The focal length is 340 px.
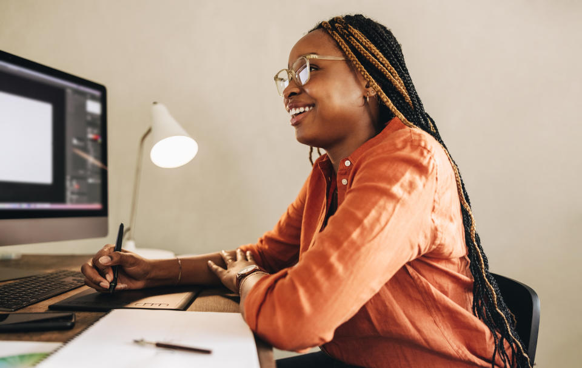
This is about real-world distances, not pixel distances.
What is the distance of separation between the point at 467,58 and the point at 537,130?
42 cm

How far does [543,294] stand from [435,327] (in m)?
1.03

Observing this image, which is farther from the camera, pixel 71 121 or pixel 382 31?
pixel 71 121

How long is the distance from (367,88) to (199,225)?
39.7 inches

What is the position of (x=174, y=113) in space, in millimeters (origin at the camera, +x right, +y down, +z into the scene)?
(-539, -328, 1568)

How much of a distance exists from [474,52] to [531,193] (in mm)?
641

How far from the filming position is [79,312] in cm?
66

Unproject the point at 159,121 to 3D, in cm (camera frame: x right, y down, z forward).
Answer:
(-48, -23, 124)

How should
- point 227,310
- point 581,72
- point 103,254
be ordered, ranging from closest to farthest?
point 227,310 → point 103,254 → point 581,72

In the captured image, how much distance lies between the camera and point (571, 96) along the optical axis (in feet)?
4.56

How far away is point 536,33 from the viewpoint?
141cm

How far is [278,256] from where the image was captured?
119 centimetres

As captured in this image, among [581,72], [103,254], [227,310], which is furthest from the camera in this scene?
[581,72]

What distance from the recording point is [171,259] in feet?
3.13

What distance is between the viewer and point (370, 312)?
28.5 inches

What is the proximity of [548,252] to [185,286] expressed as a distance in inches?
56.9

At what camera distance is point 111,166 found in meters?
1.58

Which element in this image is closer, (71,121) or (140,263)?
(140,263)

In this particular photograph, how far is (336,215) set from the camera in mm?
630

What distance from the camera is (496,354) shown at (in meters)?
0.74

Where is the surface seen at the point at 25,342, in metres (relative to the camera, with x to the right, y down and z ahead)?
(-0.39, 0.23, 0.50)

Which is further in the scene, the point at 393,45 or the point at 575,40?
the point at 575,40

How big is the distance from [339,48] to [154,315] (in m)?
0.77
